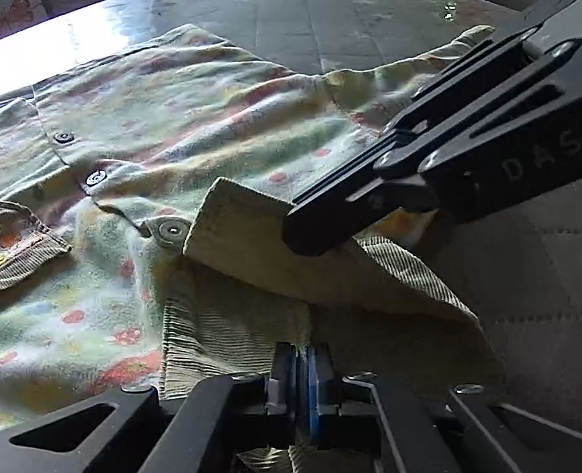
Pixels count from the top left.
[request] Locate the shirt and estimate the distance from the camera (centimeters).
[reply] (178, 138), 30.3 centimeters
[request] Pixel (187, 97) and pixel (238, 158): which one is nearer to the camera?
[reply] pixel (238, 158)
